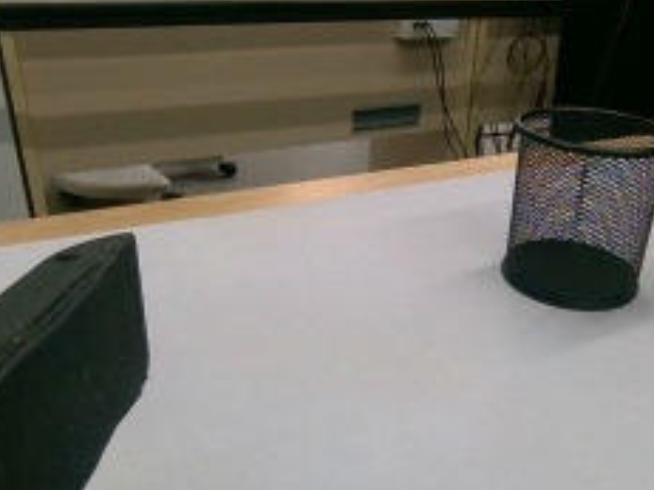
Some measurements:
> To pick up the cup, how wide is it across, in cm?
around 7.7 cm
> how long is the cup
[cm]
around 12.6 cm
